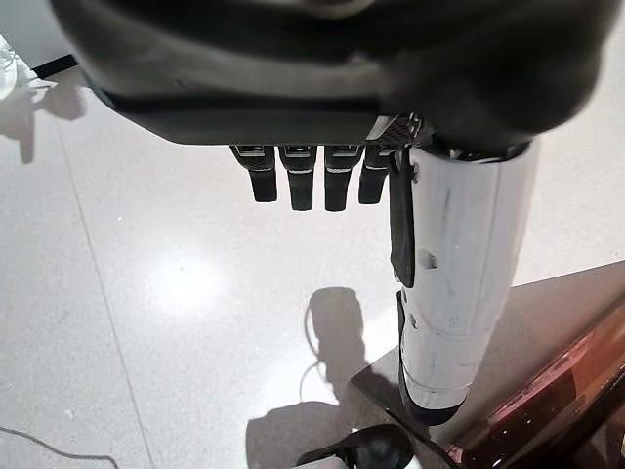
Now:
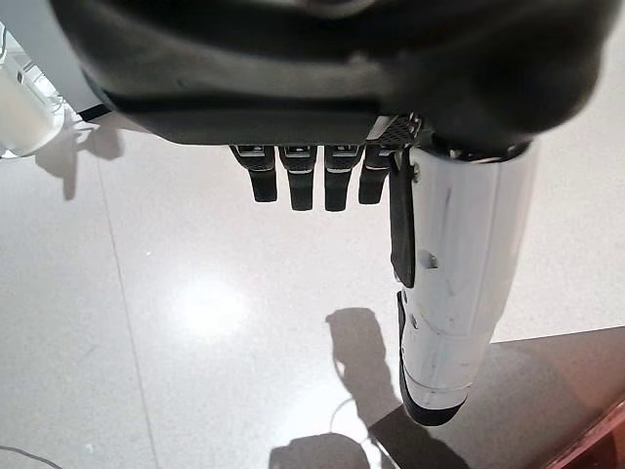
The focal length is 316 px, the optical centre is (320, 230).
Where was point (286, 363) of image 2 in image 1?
[269, 323]
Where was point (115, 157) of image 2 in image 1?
[76, 118]
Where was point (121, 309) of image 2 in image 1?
[94, 276]
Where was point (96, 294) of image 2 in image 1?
[65, 261]
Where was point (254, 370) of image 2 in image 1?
[237, 331]
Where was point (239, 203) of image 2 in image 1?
[216, 167]
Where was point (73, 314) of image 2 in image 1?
[41, 282]
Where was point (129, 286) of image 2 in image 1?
[101, 253]
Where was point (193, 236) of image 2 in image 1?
[168, 201]
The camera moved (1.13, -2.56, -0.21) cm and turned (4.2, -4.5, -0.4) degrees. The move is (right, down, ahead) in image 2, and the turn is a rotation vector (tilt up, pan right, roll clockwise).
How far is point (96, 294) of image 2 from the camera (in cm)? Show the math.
Same point in image 1: (65, 261)
Lens distortion: small
Without the rotation = (65, 261) rotated by (-4.2, 4.5, 0.4) degrees = (101, 281)
Disparity in y = 281 - 294 = -13 px
Pixels from centre = 281 - 230 = 51 px
Depth = (focal length · move down - pixels from centre · move ahead) / disparity = (316 · (-2.56) - 51 · (-0.21)) / (-13) = (-808.96 - (-10.71)) / (-13) = -798.25 / (-13) = 61.4 cm
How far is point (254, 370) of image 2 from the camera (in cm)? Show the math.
Same point in image 1: (237, 331)
Lens distortion: small
Without the rotation = (237, 331) rotated by (-4.2, 4.5, 0.4) degrees = (260, 355)
Disparity in y = 355 - 370 = -15 px
Pixels from centre = 355 - 230 = 125 px
Depth = (focal length · move down - pixels from centre · move ahead) / disparity = (316 · (-2.56) - 125 · (-0.21)) / (-15) = (-808.96 - (-26.25)) / (-15) = -782.71 / (-15) = 52.2 cm
